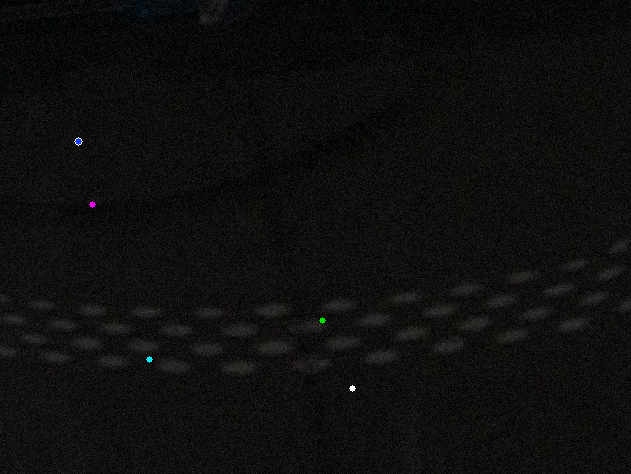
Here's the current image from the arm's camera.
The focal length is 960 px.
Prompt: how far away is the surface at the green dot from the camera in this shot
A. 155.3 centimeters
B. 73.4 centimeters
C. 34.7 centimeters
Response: C.

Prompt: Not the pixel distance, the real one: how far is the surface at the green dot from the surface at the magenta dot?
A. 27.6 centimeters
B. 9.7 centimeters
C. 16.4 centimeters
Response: B.

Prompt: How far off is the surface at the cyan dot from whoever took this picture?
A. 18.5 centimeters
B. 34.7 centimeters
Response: B.

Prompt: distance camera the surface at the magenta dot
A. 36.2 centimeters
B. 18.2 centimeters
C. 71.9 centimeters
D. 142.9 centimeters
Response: A.

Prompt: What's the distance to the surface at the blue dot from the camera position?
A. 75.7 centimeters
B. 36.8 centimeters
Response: B.

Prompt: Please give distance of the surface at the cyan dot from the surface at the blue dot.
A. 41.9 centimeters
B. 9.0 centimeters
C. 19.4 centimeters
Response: B.

